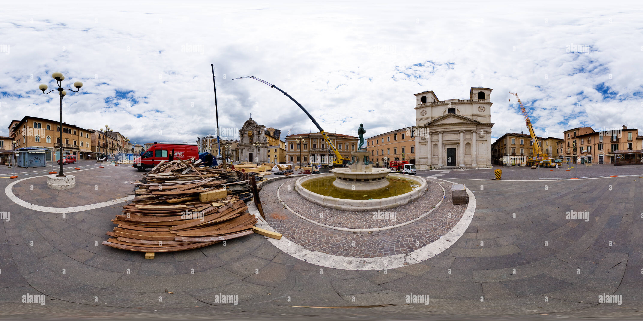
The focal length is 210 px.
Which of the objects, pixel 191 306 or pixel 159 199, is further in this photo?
pixel 159 199

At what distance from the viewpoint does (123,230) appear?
518cm

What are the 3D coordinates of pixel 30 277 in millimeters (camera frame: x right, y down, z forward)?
(-5306, 2144, 3857)

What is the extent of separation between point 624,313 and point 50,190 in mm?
16166

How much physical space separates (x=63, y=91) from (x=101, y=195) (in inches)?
204

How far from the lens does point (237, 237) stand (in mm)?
5438

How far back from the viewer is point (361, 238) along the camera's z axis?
5770 millimetres

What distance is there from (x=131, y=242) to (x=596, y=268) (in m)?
9.61

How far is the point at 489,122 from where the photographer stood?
39.1m

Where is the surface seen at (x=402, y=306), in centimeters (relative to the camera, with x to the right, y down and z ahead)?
(134, 241, 349)

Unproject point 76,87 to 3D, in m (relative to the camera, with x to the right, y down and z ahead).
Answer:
(-10.98, -3.29, 9.47)

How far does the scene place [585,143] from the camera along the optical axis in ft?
175

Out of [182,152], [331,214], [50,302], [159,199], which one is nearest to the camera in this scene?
[50,302]

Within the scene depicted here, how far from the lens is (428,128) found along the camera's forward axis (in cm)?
4031

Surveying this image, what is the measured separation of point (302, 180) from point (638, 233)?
12.8 metres

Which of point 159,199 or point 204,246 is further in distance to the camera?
point 159,199

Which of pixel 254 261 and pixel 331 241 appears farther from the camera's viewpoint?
pixel 331 241

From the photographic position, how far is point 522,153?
55000 millimetres

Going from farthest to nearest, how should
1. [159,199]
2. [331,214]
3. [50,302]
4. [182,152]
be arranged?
[182,152] > [331,214] > [159,199] > [50,302]

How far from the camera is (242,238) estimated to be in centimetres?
550

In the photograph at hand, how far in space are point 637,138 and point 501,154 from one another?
74.7ft

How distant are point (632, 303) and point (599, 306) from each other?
612mm

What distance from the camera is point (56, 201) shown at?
721 cm
